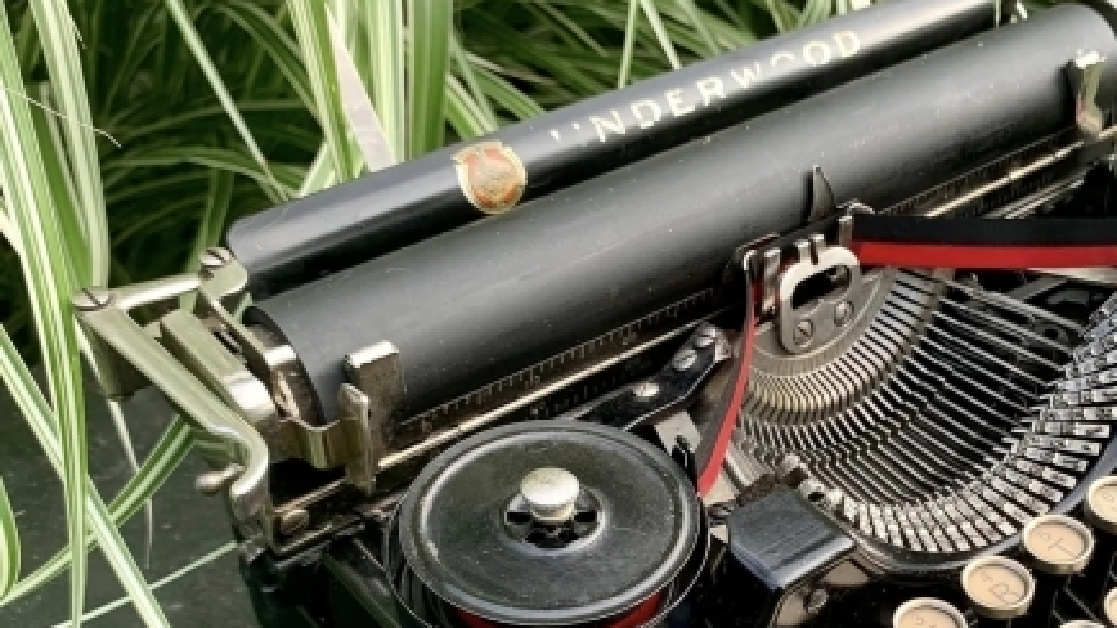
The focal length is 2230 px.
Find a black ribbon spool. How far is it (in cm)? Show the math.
Position in the image: (541, 567)
Edges: (389, 580), (706, 541)
Size in pixels = sqrt((706 - 389)^2 + (580 - 541)^2) = 319 px
Physical size ≈ 5.7 cm
Depth = focal length * physical size / size in pixels = 2230 * 5.7 / 319 = 39.8 cm
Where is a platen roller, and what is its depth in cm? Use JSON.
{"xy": [698, 209], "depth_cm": 45.3}
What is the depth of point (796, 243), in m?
0.46
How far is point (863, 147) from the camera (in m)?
0.47
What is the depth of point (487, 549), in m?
0.40
